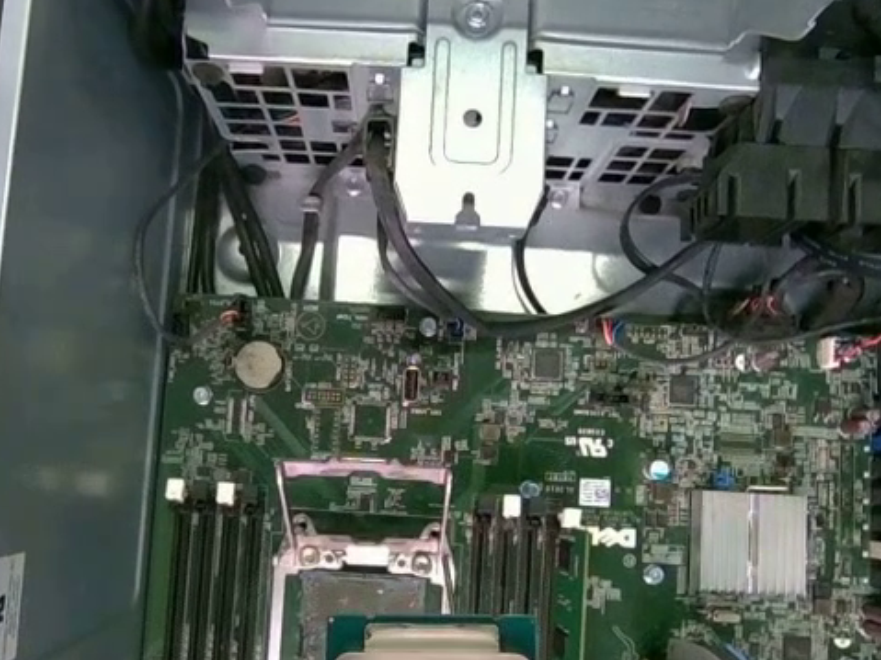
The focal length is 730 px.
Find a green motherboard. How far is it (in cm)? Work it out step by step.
Position in the image: (594, 466)
Endpoints: (152, 537), (865, 547)
Size in pixels = √((865 − 152)² + (547 − 537)²) = 713 px
True size ≈ 29.9 cm
Depth = focal length × true size ÷ size in pixels = 730 × 29.9 ÷ 713 = 30.6 cm
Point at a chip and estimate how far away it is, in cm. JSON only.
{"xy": [683, 385], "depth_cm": 31.0}
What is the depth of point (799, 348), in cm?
31.2
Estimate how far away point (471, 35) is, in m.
0.238
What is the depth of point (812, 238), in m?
0.251
